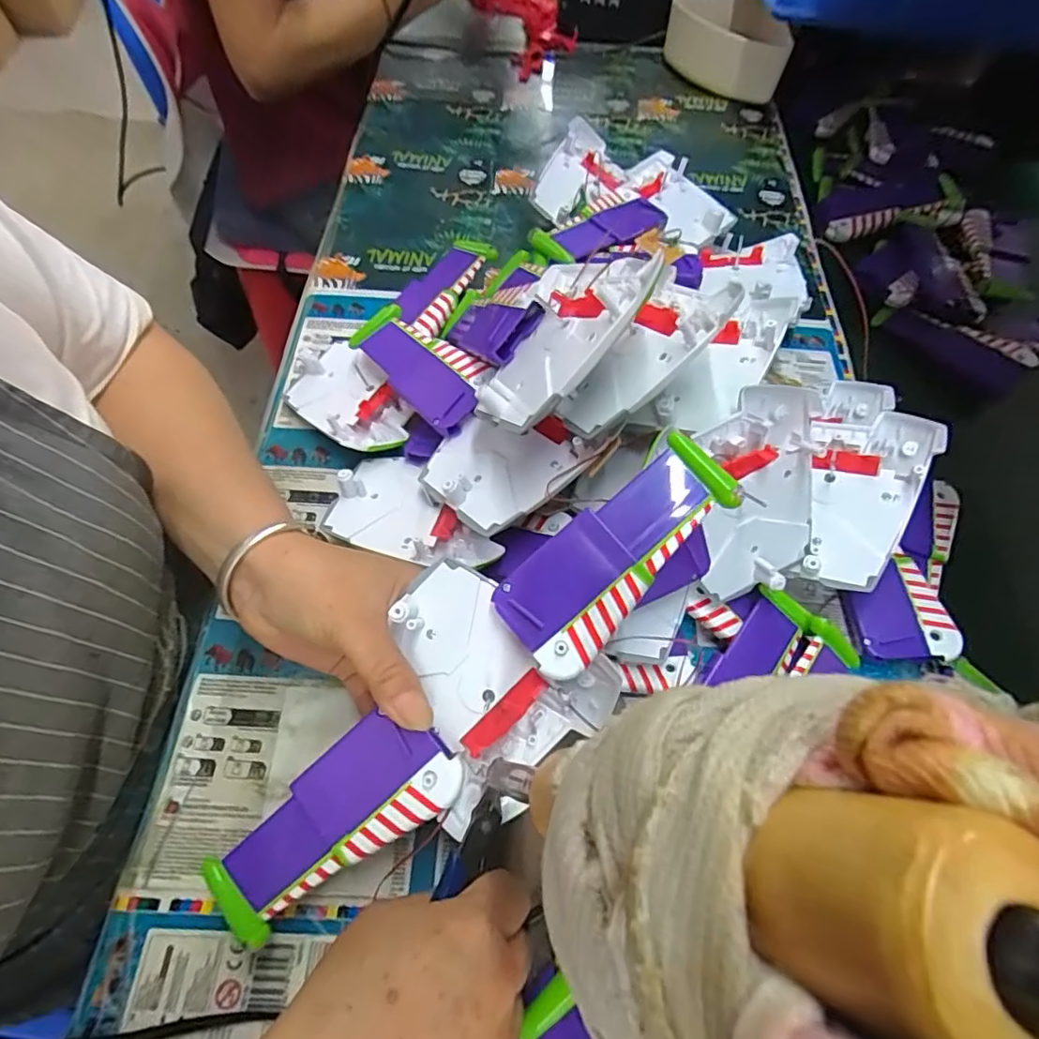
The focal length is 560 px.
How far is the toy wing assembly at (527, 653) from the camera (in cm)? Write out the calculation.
Opposite edges: (218, 909), (689, 437)
Actual size: about 31.5 cm
Size in pixels = sqrt((689 - 218)^2 + (909 - 437)^2) = 667 px
Depth = focal length * actual size / size in pixels = 560 * 31.5 / 667 = 26.4 cm
